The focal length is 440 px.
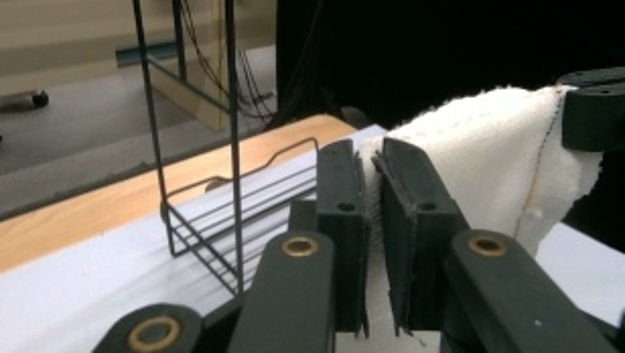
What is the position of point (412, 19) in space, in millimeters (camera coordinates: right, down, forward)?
(323, -504, 1377)

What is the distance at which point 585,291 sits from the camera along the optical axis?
1.362 feet

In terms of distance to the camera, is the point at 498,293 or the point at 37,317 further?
the point at 37,317

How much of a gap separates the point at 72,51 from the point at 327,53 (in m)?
0.804

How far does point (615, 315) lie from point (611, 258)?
8.4cm

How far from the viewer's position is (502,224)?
0.162 meters

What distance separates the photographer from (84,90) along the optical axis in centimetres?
199.9

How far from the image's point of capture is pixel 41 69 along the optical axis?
4.183 ft

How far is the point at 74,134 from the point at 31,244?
1.435 meters

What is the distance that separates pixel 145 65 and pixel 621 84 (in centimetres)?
27.4

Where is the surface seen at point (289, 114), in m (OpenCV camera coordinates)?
(-0.084, -0.228, 1.611)

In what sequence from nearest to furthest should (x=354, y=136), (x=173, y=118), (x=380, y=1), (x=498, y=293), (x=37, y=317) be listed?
(x=498, y=293)
(x=37, y=317)
(x=354, y=136)
(x=380, y=1)
(x=173, y=118)

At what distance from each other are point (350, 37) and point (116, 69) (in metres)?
0.796

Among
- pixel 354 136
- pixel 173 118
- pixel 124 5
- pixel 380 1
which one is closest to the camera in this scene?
pixel 354 136

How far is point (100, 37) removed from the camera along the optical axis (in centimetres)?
133.8

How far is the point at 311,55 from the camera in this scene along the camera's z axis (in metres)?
1.490

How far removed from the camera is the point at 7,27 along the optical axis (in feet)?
3.828

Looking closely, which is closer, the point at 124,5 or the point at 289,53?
the point at 124,5

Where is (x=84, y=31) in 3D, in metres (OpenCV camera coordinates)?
(-0.679, -0.433, 1.300)

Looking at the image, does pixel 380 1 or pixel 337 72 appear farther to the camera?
pixel 337 72

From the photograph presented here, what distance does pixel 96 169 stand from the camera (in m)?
1.526

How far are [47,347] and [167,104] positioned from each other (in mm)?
1767

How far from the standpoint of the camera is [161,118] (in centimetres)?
185.2
